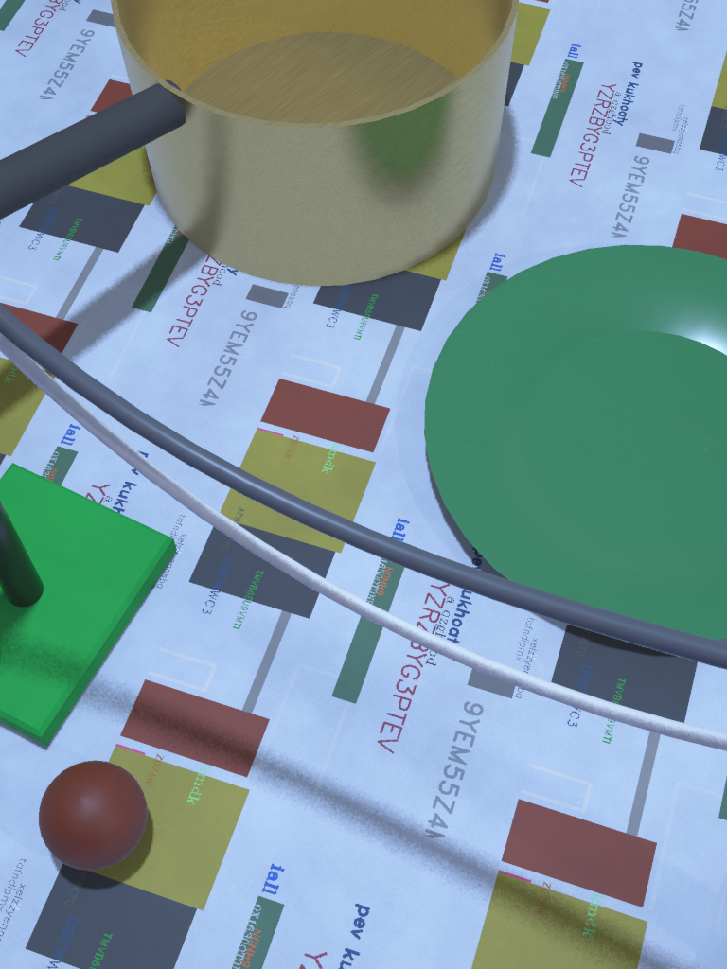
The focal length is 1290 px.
1. closest to cam between the point at (128, 546) and the ball at (93, 815)?
The ball at (93, 815).
2. Out of the point at (371, 107) and the point at (202, 155), which is closer in?
The point at (202, 155).
3. Can you tell how far the point at (36, 496) is from the camera?
~0.60 metres.
4. Depth check: which is nearer the camera, the point at (367, 948) or the point at (313, 26)?
The point at (367, 948).
5. From the camera, how far is the point at (629, 398)?
~0.64 metres.
6. Not the pixel distance, the real one: how far is the point at (629, 398) from the ball at (93, 815)?
~0.32 metres.
7. Measure how far the point at (371, 107) and the point at (36, 496) are from each other.
~0.31 metres.
